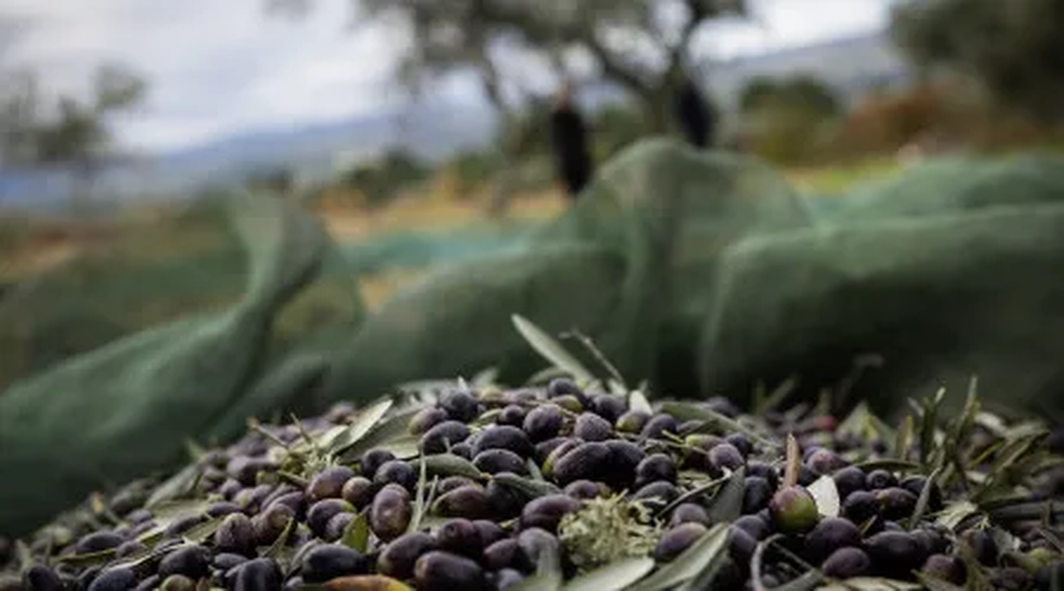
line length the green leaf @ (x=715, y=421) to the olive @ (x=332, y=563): 0.177 m.
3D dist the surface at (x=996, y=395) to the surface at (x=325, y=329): 0.331 m.
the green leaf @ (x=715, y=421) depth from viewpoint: 0.746 m.
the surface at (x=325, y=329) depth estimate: 1.014 m.
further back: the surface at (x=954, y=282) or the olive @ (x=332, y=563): The surface at (x=954, y=282).
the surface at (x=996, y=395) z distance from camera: 0.962 m.
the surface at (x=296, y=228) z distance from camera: 1.033 m.
